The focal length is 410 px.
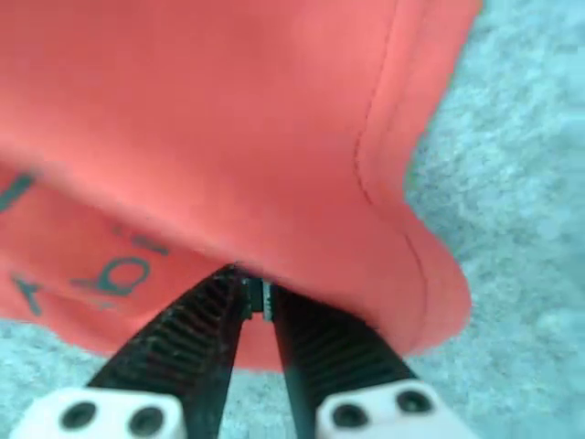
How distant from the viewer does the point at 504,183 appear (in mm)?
107

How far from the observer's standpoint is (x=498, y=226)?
11.3 centimetres

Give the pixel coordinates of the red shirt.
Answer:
(228, 137)

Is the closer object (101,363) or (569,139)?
(569,139)

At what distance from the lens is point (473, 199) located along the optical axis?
11.0 centimetres

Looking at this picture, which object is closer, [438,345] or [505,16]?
[505,16]

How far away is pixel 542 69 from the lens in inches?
3.59

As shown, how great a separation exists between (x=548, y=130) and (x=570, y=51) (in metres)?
0.018

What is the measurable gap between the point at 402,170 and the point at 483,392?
0.097m

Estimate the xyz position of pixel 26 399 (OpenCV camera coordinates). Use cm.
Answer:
(-12.1, 8.5, 19.2)

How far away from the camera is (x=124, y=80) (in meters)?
0.099

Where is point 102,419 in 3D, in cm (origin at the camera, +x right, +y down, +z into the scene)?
(-3.1, 3.4, 7.0)

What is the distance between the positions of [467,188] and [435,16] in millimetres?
44

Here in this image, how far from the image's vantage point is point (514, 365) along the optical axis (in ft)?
0.464

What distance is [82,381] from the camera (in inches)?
7.01

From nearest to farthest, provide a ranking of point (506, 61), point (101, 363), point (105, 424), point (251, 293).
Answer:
point (105, 424), point (506, 61), point (251, 293), point (101, 363)

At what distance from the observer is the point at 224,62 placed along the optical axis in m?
0.096
